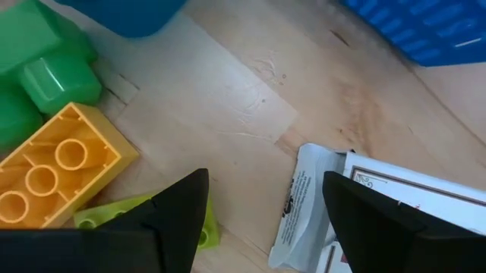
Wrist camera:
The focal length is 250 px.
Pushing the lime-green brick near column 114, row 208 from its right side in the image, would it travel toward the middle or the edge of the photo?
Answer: The edge
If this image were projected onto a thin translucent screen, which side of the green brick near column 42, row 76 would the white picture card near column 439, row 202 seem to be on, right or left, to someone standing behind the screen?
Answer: Left
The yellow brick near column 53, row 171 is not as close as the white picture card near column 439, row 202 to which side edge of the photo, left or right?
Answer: Right
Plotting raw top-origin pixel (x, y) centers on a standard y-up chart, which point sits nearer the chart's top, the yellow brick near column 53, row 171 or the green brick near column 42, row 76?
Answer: The yellow brick
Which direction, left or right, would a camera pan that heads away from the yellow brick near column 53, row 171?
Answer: Right
